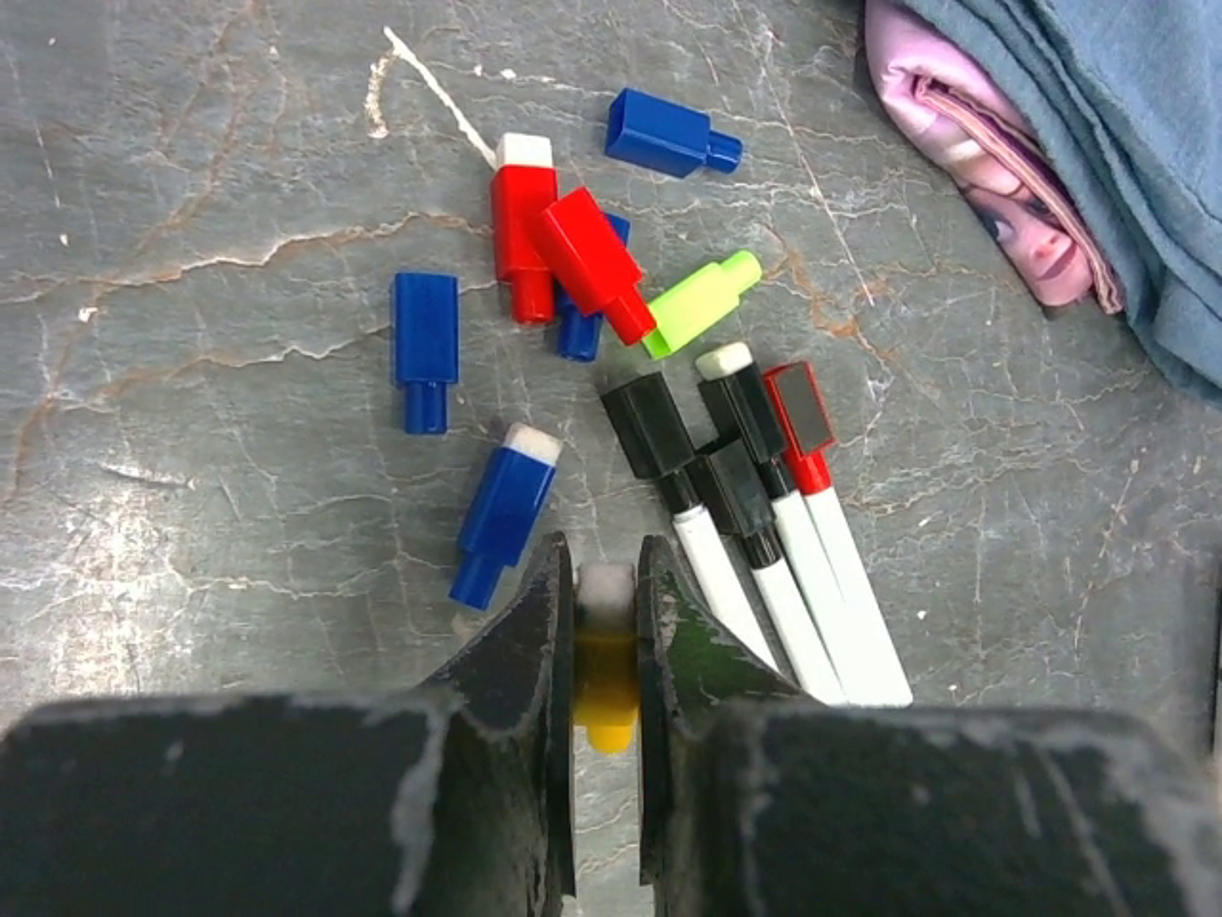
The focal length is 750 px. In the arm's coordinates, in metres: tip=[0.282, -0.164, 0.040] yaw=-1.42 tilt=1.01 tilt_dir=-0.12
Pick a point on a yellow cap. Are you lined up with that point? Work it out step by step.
Yellow cap: pixel (608, 692)
Spot straight below the gripper: (563, 548)
Offset right in the picture ≈ -0.015 m (measured in the arm's xy plane; from this camera angle, the point appears right of the landing spot)
Offset up in the picture ≈ -0.019 m
Picture right, in the arm's axes = (cos(yaw), sin(yaw)) = (cos(-1.42), sin(-1.42)) = (0.150, -0.989)
Picture up, in the arm's axes = (-sin(yaw), cos(yaw)) = (0.989, 0.150)
Move = offset right · picture right + offset up · picture up = -0.015 · (0.150, -0.989) + (-0.019) · (0.989, 0.150) = (-0.021, 0.012) m
Goal = tip + move = (0.282, -0.164) + (-0.021, 0.012) = (0.261, -0.152) m
Length of the move = √((-0.021)² + 0.012²) = 0.024 m
Lined up (within 0.02 m)? 0.024 ≥ 0.02, so no
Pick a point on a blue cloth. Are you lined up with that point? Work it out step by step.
Blue cloth: pixel (1108, 115)
Spot straight below the gripper: (563, 548)
Offset right in the picture ≈ 0.142 m
Offset up in the picture ≈ 0.115 m
Picture right, in the arm's axes = (cos(yaw), sin(yaw)) = (cos(-1.42), sin(-1.42)) = (0.150, -0.989)
Picture up, in the arm's axes = (-sin(yaw), cos(yaw)) = (0.989, 0.150)
Move = offset right · picture right + offset up · picture up = 0.142 · (0.150, -0.989) + 0.115 · (0.989, 0.150) = (0.135, -0.123) m
Goal = tip + move = (0.282, -0.164) + (0.135, -0.123) = (0.417, -0.287) m
Length of the move = √(0.135² + (-0.123)²) = 0.183 m
Lined up (within 0.02 m)? 0.183 ≥ 0.02, so no
